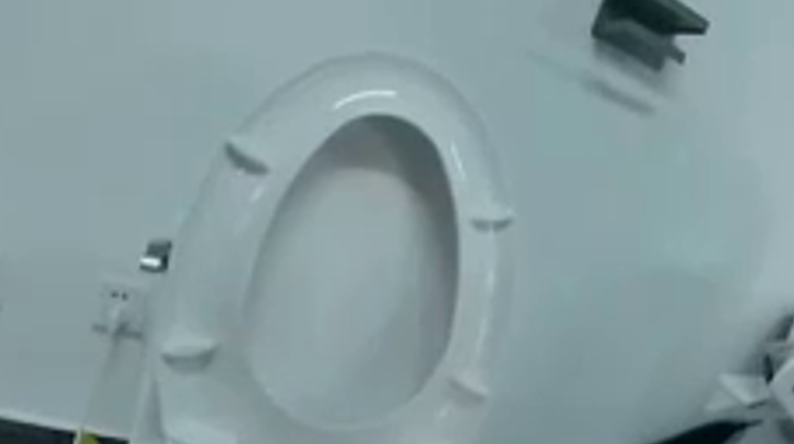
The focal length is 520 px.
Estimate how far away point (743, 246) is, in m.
1.179
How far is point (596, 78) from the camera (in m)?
0.914
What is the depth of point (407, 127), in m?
0.519
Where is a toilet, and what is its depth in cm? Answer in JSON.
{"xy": [327, 421], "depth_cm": 51.6}
